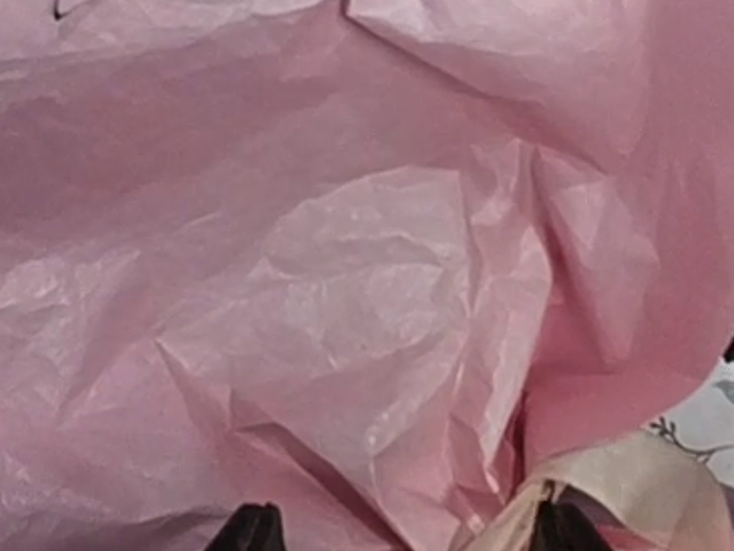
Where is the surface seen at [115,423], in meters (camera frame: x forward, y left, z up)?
(0.120, 0.046, -0.028)

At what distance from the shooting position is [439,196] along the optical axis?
145 millimetres

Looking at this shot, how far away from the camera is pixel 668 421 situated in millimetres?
248

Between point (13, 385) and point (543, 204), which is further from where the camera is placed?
point (543, 204)

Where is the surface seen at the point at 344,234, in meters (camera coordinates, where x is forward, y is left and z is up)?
(0.141, 0.005, 0.008)

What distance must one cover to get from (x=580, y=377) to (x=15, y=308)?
0.407 feet

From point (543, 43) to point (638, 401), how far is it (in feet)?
0.270

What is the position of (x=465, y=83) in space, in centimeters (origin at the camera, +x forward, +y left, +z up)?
(12.3, -1.8, 3.5)

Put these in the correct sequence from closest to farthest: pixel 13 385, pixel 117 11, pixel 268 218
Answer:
pixel 117 11
pixel 13 385
pixel 268 218

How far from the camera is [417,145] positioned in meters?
0.138

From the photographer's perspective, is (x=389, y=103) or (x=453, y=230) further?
(x=453, y=230)

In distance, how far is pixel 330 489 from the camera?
13.7 centimetres

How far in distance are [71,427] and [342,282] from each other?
0.200ft

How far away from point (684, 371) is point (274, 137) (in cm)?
9.8

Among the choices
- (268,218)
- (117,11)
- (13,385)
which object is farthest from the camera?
(268,218)

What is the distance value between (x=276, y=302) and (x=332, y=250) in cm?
1.6

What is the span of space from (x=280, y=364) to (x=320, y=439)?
17 millimetres

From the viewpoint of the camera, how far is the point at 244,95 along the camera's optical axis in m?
0.111

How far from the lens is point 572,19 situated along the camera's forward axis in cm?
11.3

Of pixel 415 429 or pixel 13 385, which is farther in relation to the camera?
pixel 415 429

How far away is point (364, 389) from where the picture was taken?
13.9 centimetres

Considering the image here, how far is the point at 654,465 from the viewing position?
15.3cm

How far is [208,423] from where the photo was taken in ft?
0.431
